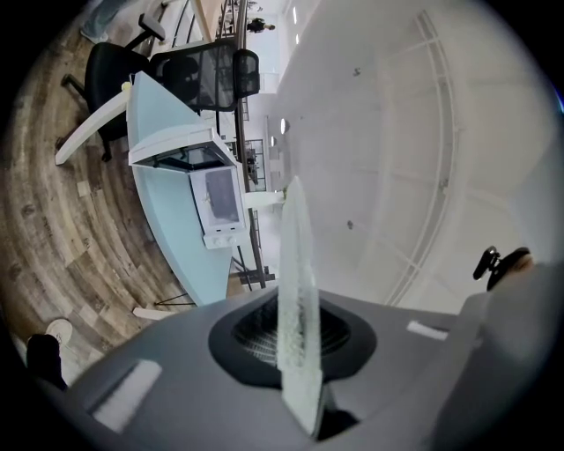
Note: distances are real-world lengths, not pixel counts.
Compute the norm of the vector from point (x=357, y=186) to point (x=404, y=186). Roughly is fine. 114 centimetres
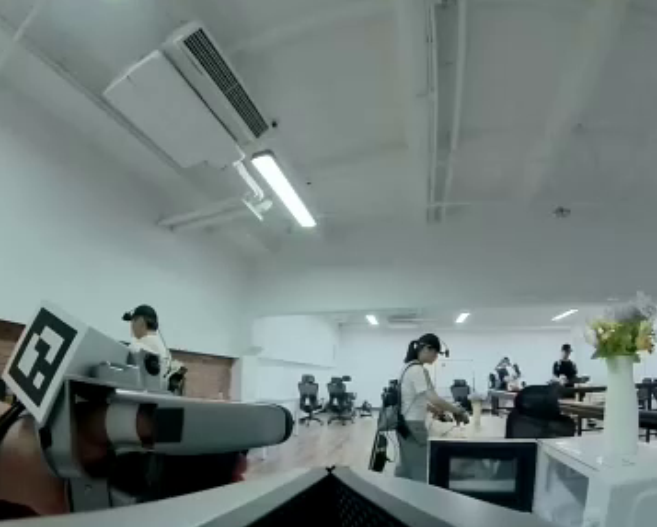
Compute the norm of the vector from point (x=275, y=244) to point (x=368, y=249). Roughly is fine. 150 centimetres
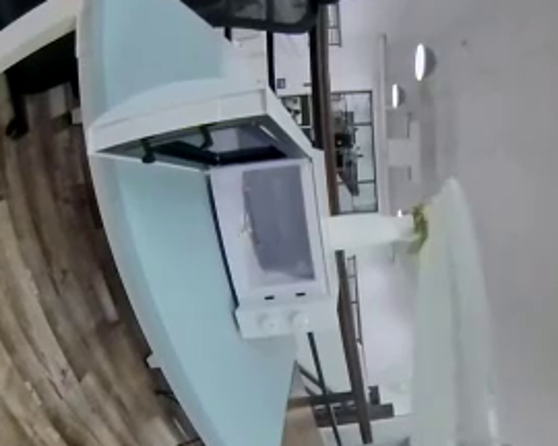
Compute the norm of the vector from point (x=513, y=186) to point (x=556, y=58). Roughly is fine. 169 centimetres
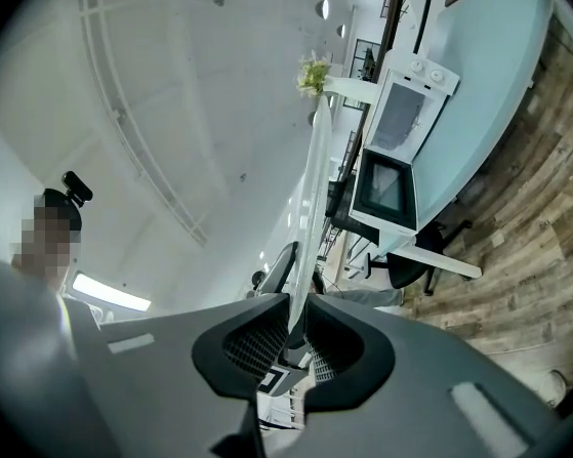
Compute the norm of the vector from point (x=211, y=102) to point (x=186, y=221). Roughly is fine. 224 centimetres
